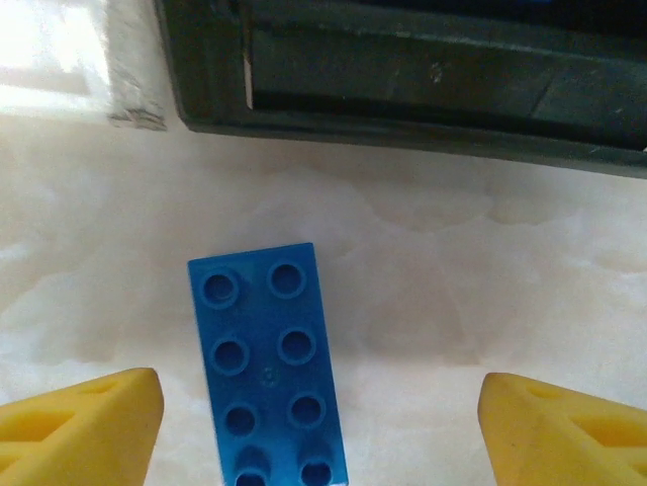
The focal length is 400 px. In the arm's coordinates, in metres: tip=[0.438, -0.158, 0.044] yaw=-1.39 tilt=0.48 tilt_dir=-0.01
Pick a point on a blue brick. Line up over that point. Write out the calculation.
Blue brick: pixel (265, 354)
Where the gripper would land: (318, 385)
Gap right in the picture ≈ -0.013 m
Gap up in the picture ≈ 0.007 m
Picture right, in the arm's axes = (cos(yaw), sin(yaw)) = (cos(-1.39), sin(-1.39)) = (0.180, -0.984)
Picture up, in the arm's axes = (-sin(yaw), cos(yaw)) = (0.984, 0.180)
Move = gap right · picture right + gap up · picture up = -0.013 · (0.180, -0.984) + 0.007 · (0.984, 0.180) = (0.005, 0.014) m
Target = tip + move = (0.438, -0.158) + (0.005, 0.014) = (0.443, -0.144) m
Distance to move = √(0.005² + 0.014²) = 0.015 m
Lined up to begin with (within 0.02 m)? 0.015 < 0.02, so yes
